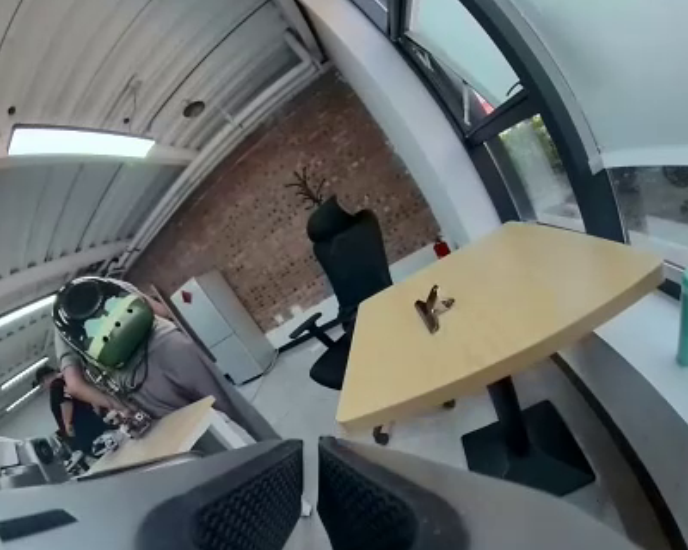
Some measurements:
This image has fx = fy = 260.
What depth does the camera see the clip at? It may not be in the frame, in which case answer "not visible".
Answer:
0.58 m
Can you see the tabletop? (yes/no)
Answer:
yes
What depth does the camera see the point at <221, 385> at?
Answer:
1.13 m
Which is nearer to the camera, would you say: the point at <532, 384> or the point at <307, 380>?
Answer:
the point at <532, 384>
